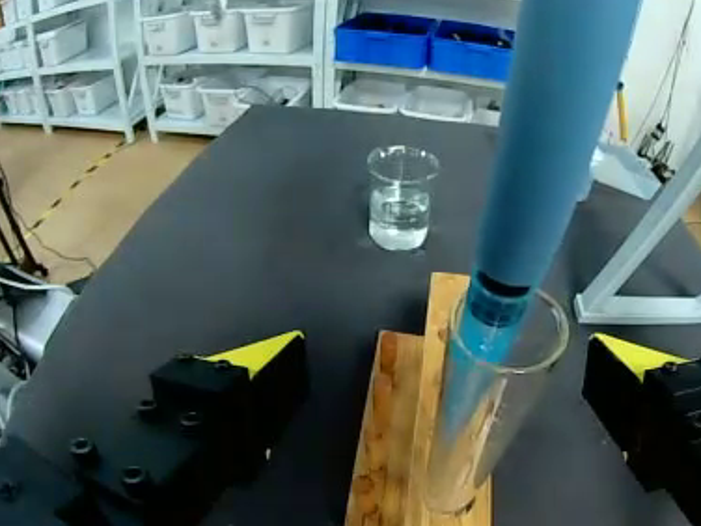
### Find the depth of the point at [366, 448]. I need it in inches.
8.9

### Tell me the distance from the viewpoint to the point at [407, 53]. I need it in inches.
58.7

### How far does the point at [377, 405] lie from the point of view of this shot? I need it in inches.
9.8

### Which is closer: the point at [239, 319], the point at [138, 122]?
point at [239, 319]

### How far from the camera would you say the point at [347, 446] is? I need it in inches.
9.6

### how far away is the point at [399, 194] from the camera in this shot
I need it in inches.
13.1

